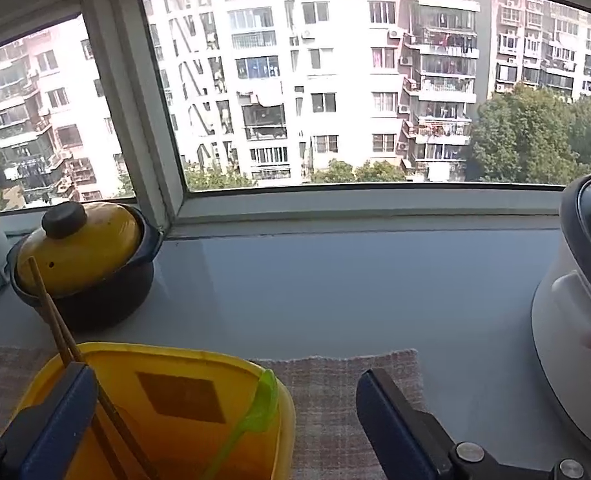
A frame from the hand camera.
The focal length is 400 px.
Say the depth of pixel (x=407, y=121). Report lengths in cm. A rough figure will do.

49 centimeters

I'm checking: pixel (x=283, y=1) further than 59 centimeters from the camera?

No

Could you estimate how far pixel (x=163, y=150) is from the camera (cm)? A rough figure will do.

48 centimeters

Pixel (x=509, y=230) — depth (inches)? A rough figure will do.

20 inches

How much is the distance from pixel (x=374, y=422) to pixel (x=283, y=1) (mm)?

431 millimeters

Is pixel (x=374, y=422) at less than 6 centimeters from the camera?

No

